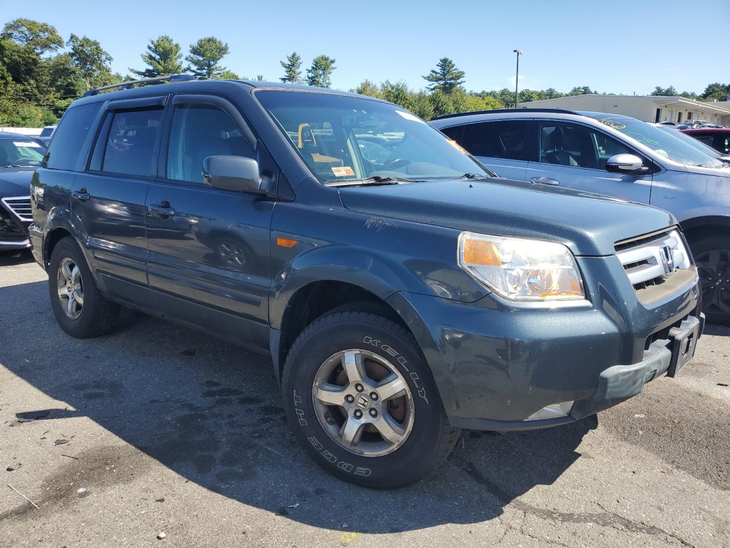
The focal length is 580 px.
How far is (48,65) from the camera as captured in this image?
66.9 metres

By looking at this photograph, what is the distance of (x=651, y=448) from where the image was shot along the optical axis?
3.08 m

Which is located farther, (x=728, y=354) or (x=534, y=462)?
(x=728, y=354)

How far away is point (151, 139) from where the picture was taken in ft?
12.6

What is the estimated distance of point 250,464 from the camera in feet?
9.48

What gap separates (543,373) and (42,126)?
5345 cm

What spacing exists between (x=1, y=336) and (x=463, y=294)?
14.0 ft

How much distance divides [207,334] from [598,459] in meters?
2.30

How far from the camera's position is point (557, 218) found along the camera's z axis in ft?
8.11

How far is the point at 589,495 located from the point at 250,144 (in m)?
2.45

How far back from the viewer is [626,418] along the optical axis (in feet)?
11.2

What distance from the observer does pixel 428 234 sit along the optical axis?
2.45m

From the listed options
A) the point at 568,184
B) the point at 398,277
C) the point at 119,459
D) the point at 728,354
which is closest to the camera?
the point at 398,277

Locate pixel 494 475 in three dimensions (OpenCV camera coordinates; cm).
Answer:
(63, 98, 282)

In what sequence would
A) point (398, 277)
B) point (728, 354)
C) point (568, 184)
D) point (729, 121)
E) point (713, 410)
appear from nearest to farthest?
1. point (398, 277)
2. point (713, 410)
3. point (728, 354)
4. point (568, 184)
5. point (729, 121)

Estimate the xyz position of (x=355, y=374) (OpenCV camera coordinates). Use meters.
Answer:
(-0.05, 0.45, 2.62)

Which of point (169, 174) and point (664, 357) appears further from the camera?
point (169, 174)

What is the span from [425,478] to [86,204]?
10.3 ft

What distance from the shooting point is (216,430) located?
324 cm

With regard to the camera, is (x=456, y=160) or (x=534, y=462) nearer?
(x=534, y=462)

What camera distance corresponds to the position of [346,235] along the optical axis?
266 centimetres

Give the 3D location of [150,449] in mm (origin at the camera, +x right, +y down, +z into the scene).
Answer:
(-1120, 915, 3023)

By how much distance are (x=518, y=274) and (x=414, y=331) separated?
48cm
